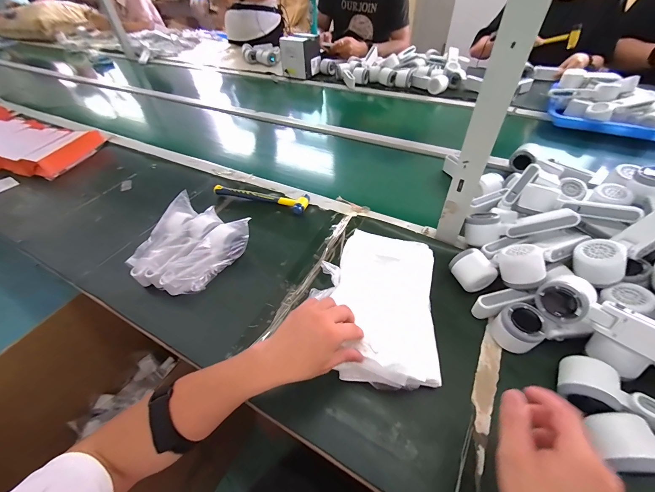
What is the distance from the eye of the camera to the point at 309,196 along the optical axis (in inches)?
26.82

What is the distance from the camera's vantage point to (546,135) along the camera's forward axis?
945 millimetres

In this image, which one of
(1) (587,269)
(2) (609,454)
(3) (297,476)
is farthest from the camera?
(3) (297,476)

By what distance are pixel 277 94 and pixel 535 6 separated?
1241 mm

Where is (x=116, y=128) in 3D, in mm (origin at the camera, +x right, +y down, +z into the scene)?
(-1092, -608, 1480)

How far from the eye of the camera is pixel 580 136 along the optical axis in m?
0.90

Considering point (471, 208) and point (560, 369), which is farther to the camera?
point (471, 208)

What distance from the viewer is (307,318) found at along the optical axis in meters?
0.36

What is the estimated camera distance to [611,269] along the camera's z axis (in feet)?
1.37

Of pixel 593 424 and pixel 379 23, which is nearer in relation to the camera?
pixel 593 424

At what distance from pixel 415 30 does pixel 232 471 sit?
2928 mm

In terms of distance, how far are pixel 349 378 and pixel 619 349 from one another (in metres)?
0.35

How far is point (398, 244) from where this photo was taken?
502mm

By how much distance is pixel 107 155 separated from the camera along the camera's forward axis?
0.93m

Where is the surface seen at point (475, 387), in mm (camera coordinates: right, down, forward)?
(207, 198, 399)

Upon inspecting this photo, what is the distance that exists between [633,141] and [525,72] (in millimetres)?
457

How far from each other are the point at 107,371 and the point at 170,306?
499mm

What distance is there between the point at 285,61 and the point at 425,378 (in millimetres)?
1361

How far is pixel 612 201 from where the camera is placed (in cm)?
50.6

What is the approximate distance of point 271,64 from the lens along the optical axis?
1438 millimetres

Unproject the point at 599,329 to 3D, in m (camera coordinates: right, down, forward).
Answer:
(0.358, 0.110, 0.376)

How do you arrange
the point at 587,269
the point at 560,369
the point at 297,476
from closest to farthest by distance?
the point at 560,369 < the point at 587,269 < the point at 297,476

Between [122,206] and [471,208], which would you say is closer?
[471,208]
